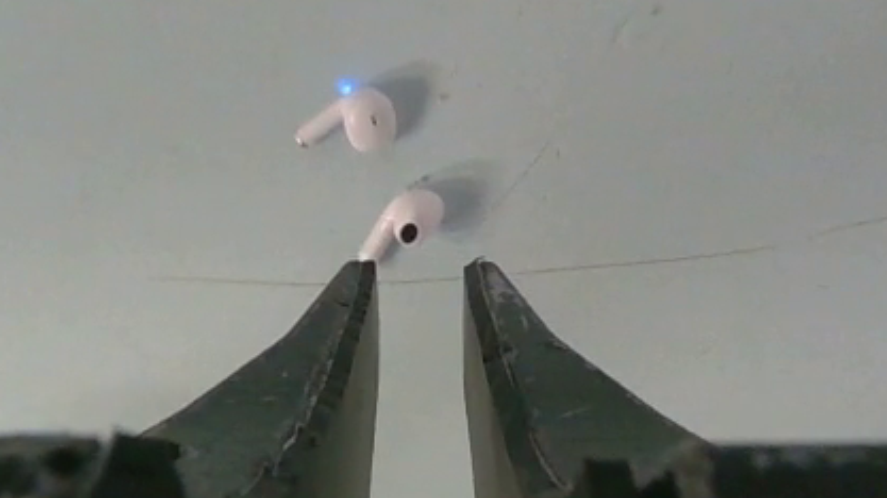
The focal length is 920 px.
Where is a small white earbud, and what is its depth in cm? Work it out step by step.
Location: (360, 109)
Edges: (317, 113), (394, 120)
Apparent span = √((394 - 317)² + (120 - 113)²) = 77 px
Physical span ≈ 2.4 cm
Distance from the camera = focal length · physical span / apparent span = 920 · 2.4 / 77 = 28.7 cm
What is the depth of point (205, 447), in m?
0.07
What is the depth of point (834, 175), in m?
0.25
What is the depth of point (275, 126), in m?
0.28
